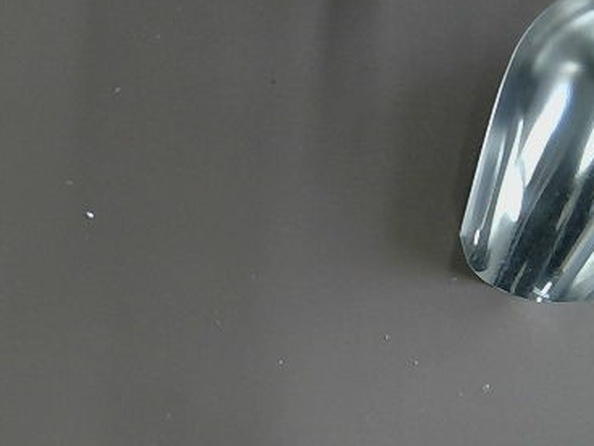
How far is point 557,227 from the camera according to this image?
344 mm

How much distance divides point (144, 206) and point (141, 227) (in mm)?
11

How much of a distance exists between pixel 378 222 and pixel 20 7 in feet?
0.686

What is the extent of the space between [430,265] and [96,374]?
0.568 feet

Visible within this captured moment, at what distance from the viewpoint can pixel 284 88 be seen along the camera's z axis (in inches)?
14.68

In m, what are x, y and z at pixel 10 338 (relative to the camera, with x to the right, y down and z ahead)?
(-0.143, 0.058, 0.370)

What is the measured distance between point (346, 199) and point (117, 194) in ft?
0.373

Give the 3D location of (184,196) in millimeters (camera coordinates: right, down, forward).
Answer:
(-56, -13, 371)

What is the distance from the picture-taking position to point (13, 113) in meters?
0.378

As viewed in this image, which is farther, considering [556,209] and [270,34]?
[270,34]

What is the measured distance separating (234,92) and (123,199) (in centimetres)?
7.6

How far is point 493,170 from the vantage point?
34.2 cm

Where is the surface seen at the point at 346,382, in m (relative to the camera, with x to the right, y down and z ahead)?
(0.024, 0.078, 0.361)

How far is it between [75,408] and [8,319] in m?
0.055

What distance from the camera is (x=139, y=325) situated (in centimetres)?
36.8

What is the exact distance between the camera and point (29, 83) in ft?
1.243

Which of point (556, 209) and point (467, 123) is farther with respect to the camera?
point (467, 123)

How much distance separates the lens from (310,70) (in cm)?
37.3

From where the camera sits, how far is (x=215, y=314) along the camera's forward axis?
1.203 ft

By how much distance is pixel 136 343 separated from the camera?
0.367 meters
